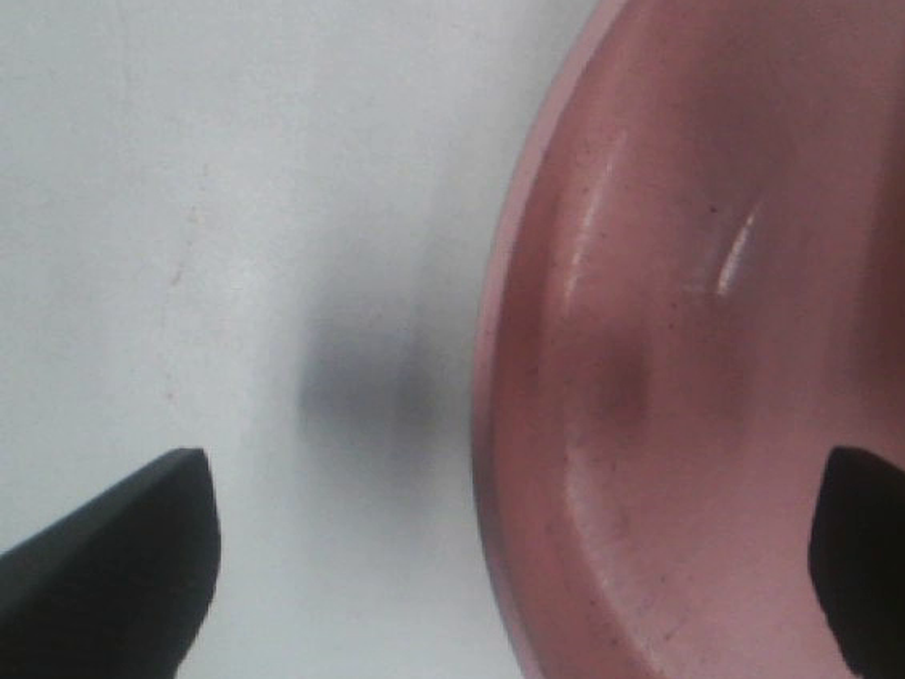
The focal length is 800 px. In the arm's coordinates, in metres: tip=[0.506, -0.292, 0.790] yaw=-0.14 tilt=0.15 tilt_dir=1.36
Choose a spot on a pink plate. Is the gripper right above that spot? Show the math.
Pink plate: pixel (766, 197)
Where the gripper would land: (509, 452)
Offset right in the picture ≈ 0.045 m
Offset up in the picture ≈ 0.044 m
Picture right, in the arm's axes = (cos(yaw), sin(yaw)) = (cos(-0.14), sin(-0.14)) = (0.990, -0.140)
Picture up, in the arm's axes = (-sin(yaw), cos(yaw)) = (0.140, 0.990)
Move = offset right × picture right + offset up × picture up = 0.045 × (0.990, -0.140) + 0.044 × (0.140, 0.990) = (0.051, 0.037) m
Goal = tip + move = (0.506, -0.292) + (0.051, 0.037) = (0.557, -0.255) m
Length of the move = √(0.051² + 0.037²) = 0.063 m
Lined up (within 0.02 m)? 0.063 ≥ 0.02, so no
